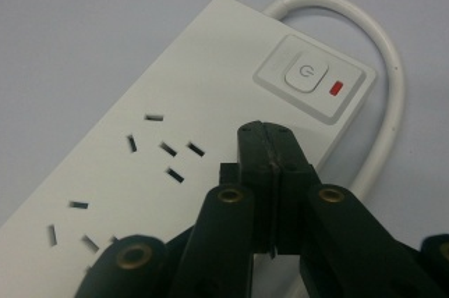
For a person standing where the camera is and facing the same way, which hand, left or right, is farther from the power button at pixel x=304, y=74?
Left.
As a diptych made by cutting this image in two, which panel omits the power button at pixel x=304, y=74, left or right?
Left.
